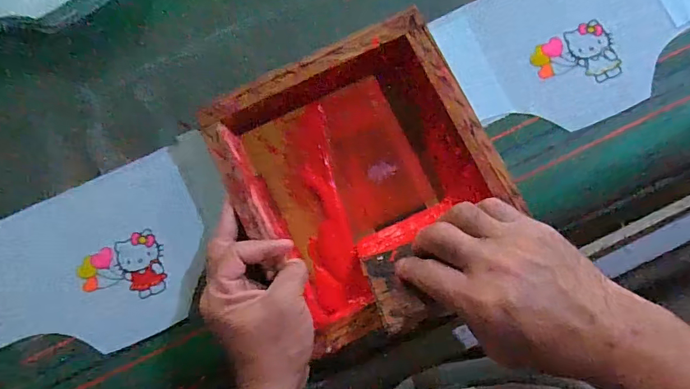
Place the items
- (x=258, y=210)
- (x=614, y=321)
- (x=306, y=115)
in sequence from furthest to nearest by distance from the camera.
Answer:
(x=306, y=115)
(x=258, y=210)
(x=614, y=321)

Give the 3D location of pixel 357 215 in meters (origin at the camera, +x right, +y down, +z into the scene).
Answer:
(0.014, 0.021, 0.450)

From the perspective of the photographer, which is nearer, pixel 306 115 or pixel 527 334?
pixel 527 334

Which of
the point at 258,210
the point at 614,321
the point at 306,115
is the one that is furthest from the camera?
the point at 306,115

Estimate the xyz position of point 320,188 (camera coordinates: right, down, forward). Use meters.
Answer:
(-0.024, -0.006, 0.452)

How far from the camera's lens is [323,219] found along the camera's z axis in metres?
0.449

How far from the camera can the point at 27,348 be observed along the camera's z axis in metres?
0.443

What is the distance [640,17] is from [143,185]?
0.538m

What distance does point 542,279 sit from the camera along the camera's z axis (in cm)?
28.5

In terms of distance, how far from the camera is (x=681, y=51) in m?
0.437

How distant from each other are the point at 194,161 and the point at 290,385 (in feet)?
0.769

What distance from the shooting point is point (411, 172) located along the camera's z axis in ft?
1.458

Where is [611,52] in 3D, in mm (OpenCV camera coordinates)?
(271, -144, 431)

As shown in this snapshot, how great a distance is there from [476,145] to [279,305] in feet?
0.728

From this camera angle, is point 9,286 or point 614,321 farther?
point 9,286

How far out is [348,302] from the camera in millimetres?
416

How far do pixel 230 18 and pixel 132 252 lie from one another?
11.37 inches

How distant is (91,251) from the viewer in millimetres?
452

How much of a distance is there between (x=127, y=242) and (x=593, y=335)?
41.8 centimetres

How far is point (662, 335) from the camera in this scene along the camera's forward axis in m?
0.270

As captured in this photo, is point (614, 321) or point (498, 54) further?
point (498, 54)

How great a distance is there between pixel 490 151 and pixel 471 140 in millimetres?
20

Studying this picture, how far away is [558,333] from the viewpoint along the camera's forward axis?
277 millimetres
